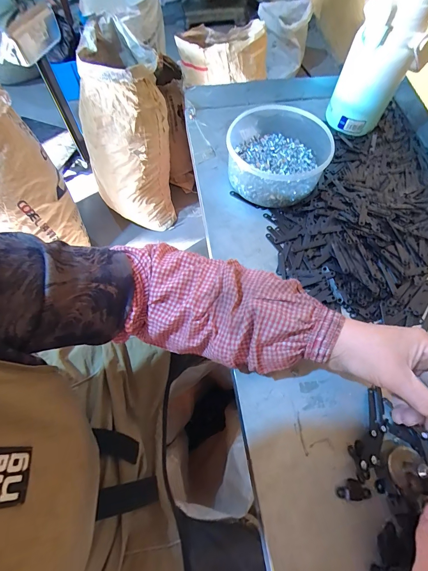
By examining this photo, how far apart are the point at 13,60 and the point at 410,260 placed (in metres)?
1.272

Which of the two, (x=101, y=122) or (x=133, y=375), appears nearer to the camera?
(x=133, y=375)

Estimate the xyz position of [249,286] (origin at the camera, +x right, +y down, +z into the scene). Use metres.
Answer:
(0.038, 0.001, 0.324)

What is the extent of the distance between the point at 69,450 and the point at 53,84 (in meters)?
1.376

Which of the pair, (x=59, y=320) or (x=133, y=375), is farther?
(x=133, y=375)

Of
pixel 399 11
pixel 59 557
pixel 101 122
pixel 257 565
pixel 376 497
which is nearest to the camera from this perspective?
pixel 59 557

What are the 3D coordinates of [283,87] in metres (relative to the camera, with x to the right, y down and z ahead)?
(0.123, -0.351, 0.535)

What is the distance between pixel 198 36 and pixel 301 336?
1.403 meters

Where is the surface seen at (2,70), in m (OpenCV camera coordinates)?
(-1.201, -1.220, 1.707)

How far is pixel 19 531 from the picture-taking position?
8.52 inches

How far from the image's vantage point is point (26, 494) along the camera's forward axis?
0.231 m

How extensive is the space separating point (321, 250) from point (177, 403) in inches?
19.51

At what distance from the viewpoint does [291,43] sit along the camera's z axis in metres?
1.691

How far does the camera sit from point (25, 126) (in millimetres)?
938

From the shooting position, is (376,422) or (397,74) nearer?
(376,422)

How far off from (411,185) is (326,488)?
1.444 feet

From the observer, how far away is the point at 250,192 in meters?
0.442

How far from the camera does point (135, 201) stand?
1.277 metres

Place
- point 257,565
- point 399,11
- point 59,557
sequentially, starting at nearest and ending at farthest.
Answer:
point 59,557, point 399,11, point 257,565

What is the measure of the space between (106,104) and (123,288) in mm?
892

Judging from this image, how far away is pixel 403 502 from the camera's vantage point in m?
0.297

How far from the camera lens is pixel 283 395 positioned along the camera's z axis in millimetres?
342

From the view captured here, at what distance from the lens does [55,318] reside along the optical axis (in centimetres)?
25.3
